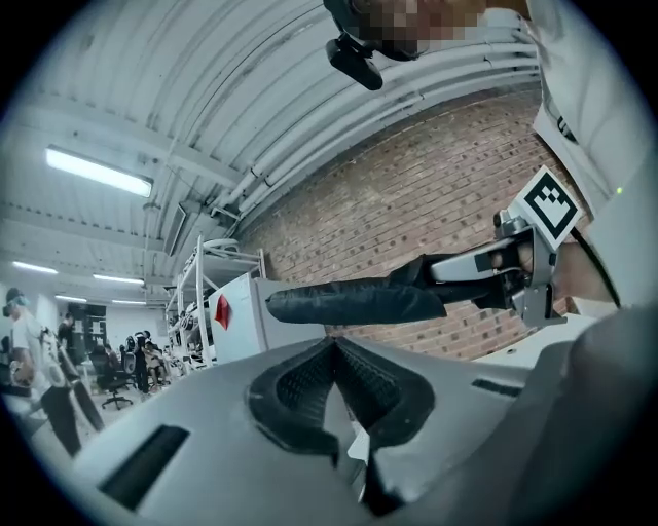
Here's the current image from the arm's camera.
the spot at pixel (264, 218) further from lens than the red brick wall at (432, 204)
(yes/no) Yes.
The spot at pixel (450, 237) and the umbrella at (350, 304): which one is nearer to the camera? Answer in a sentence. The umbrella at (350, 304) is in front.
Tell me how far into the scene the spot at pixel (220, 213) sits, measured from the camera. Answer in a sentence. Its depth is about 163.0 centimeters.
between the spot at pixel (415, 162) and the spot at pixel (349, 304) which is further from camera
Answer in a sentence. The more distant is the spot at pixel (415, 162).
the camera and the spot at pixel (339, 175) less than 300 centimeters apart? (yes/no) Yes.
